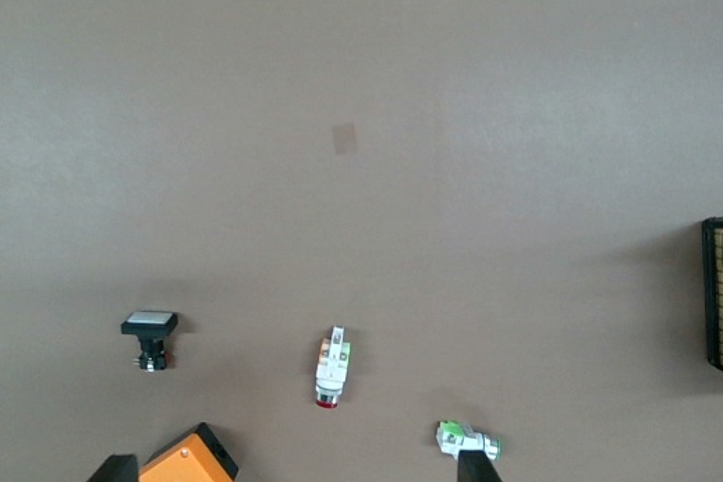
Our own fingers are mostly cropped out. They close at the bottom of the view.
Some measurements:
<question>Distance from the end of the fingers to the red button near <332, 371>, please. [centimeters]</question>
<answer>roughly 39 centimeters</answer>
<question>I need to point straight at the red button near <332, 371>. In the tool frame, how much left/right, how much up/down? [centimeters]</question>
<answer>1 centimeter to the right, then 8 centimeters down</answer>
